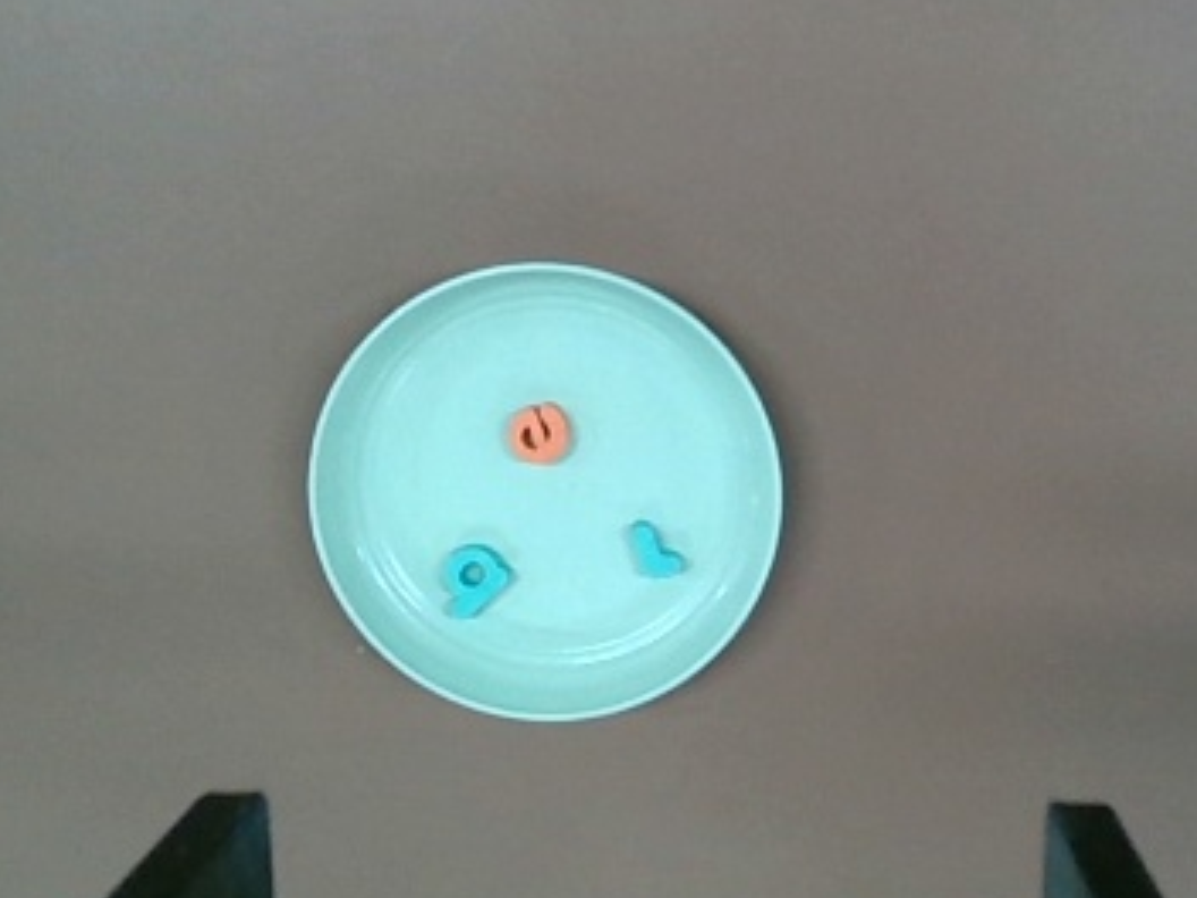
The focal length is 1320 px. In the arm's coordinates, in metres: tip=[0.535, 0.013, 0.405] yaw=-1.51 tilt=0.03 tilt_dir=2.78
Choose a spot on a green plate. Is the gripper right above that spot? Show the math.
Green plate: pixel (396, 552)
Spot straight below the gripper: (731, 367)
Offset right in the image: about -0.147 m
Offset up in the image: about -0.081 m
Image right, in the arm's axes = (cos(yaw), sin(yaw)) = (cos(-1.51), sin(-1.51)) = (0.061, -0.998)
Image up, in the arm's axes = (-sin(yaw), cos(yaw)) = (0.998, 0.061)
Move = offset right * image right + offset up * image up = -0.147 * (0.061, -0.998) + (-0.081) * (0.998, 0.061) = (-0.090, 0.142) m
Goal = tip + move = (0.535, 0.013) + (-0.090, 0.142) = (0.445, 0.155) m
Distance to move = sqrt((-0.090)^2 + 0.142^2) = 0.168 m
Lined up (within 0.02 m)? 0.168 >= 0.02, so no
